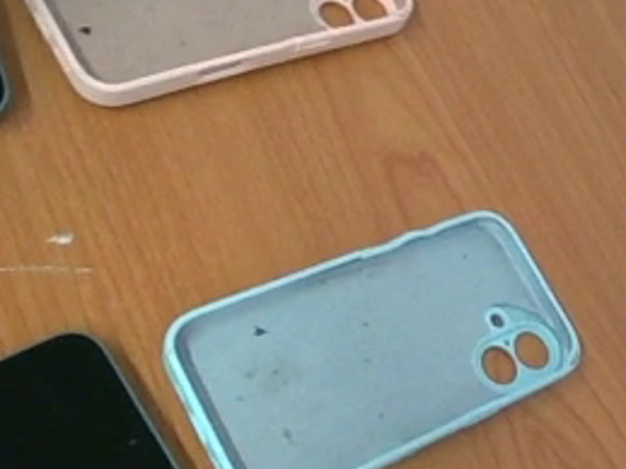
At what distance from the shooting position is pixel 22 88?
36.1 cm

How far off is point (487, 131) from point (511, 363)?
11.0 cm

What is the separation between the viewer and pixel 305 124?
0.39m

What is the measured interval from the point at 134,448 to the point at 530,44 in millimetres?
267

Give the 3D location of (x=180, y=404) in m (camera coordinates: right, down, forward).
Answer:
(-0.044, 0.057, 0.320)

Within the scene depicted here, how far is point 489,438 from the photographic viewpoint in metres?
0.34

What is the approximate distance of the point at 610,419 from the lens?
0.36 m

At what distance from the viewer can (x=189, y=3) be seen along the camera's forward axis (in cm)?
39.8

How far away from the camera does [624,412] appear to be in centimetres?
36.7

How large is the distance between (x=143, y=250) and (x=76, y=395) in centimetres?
6.1

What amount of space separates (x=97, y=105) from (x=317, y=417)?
141 millimetres

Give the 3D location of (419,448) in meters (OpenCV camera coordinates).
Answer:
(0.038, 0.076, 0.330)

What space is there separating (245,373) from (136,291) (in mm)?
47

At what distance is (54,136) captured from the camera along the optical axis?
0.35 metres

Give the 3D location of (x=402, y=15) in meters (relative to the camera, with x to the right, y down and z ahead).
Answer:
(0.040, -0.094, 0.420)

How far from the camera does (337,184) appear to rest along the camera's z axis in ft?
1.25

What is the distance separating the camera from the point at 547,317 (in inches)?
14.75
